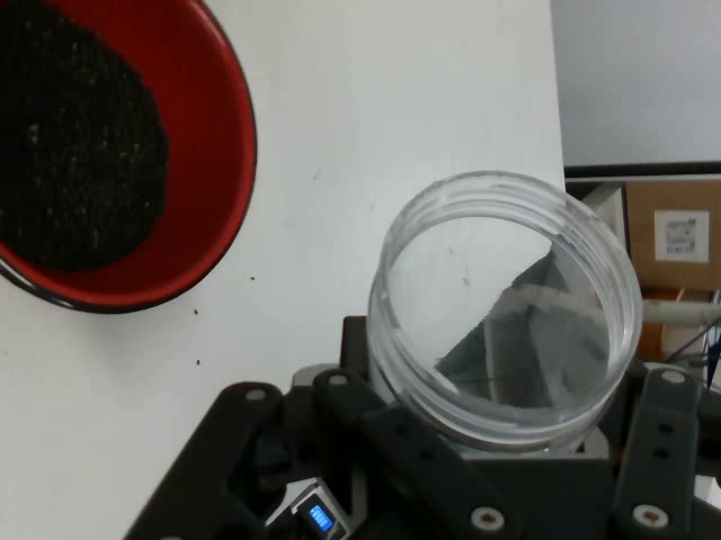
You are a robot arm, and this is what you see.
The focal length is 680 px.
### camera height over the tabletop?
about 0.320 metres

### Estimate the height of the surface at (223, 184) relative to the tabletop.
about 0.051 metres

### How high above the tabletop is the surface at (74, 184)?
about 0.044 metres

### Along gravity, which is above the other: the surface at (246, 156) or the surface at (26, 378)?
the surface at (246, 156)

